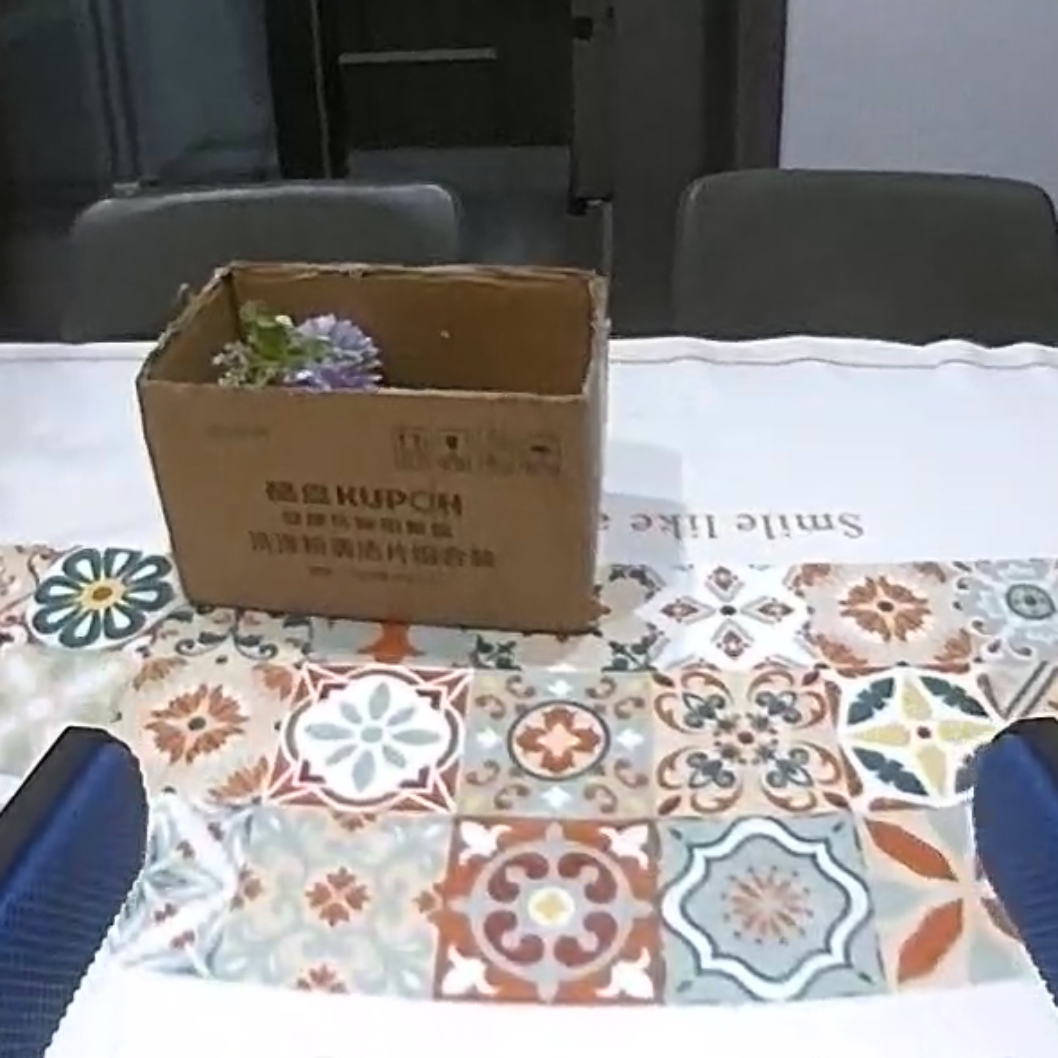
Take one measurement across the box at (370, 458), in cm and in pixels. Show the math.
True span ≈ 20.9 cm
Edge pixels: (366, 620), (375, 265)
Span in the image = √((375 − 366)² + (620 − 265)²) = 355 px
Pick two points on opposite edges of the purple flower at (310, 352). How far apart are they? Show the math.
True span ≈ 9.3 cm
Edge pixels: (221, 350), (379, 354)
Span in the image = √((379 − 221)² + (354 − 350)²) = 158 px
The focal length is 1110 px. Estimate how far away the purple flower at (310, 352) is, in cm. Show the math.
Depth = focal length × true span ÷ span in the image = 1110 × 9.3 ÷ 158 = 65.3 cm
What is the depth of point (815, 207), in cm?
93.6
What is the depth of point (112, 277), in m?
0.920
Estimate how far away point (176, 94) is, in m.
1.740
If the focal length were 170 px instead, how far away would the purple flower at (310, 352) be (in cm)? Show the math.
Depth = focal length × true span ÷ span in the image = 170 × 9.3 ÷ 158 = 10.0 cm
